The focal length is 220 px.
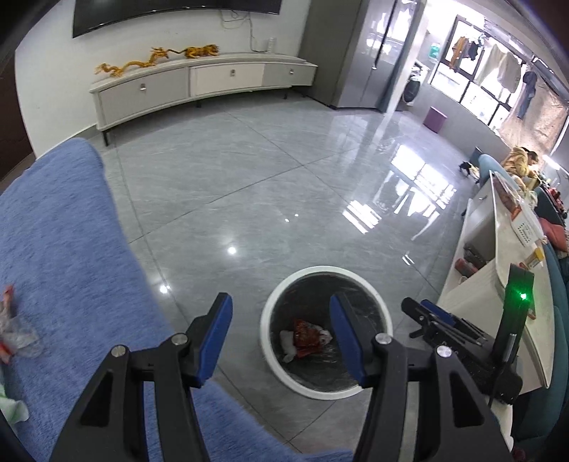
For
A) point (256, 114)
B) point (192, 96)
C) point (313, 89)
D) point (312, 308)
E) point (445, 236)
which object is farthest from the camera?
point (313, 89)

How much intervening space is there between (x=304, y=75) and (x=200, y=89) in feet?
3.184

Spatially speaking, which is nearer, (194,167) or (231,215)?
(231,215)

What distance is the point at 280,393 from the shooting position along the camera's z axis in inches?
18.50

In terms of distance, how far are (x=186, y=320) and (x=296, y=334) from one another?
0.305 m

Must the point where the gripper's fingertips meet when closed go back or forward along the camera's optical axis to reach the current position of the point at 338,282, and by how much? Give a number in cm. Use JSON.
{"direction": "forward", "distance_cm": 28.9}

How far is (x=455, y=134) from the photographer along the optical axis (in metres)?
2.391

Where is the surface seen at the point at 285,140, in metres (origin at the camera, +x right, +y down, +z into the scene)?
(0.022, -0.579, 1.185)

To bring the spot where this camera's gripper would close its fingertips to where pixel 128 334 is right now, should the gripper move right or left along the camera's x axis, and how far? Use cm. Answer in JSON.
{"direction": "left", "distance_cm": 10.1}

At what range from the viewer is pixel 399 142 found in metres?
1.644

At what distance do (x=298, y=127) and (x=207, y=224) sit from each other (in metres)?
0.996

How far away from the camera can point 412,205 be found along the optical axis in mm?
1065

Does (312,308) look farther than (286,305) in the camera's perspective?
Yes

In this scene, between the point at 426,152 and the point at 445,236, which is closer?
the point at 445,236

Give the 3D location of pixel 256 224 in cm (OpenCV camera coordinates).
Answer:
(-9.1, -5.5, 78.1)

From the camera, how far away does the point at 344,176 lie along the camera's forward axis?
3.504 ft

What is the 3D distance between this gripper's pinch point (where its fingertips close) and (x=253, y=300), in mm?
511

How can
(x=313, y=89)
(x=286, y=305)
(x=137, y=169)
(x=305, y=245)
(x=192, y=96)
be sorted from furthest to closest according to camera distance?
(x=313, y=89), (x=192, y=96), (x=137, y=169), (x=305, y=245), (x=286, y=305)

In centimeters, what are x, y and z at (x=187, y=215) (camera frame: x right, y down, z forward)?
(-34.5, -8.9, 74.9)

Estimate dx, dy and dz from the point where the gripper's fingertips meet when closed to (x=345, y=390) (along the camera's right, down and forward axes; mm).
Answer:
(102, 207, 147)

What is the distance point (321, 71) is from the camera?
5.070ft

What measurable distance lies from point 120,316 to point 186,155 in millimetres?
1036

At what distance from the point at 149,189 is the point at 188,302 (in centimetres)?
53.8

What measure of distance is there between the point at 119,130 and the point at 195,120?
57.4 centimetres

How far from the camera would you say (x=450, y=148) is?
2261 mm

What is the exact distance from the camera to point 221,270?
65.0 centimetres

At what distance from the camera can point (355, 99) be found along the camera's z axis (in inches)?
68.74
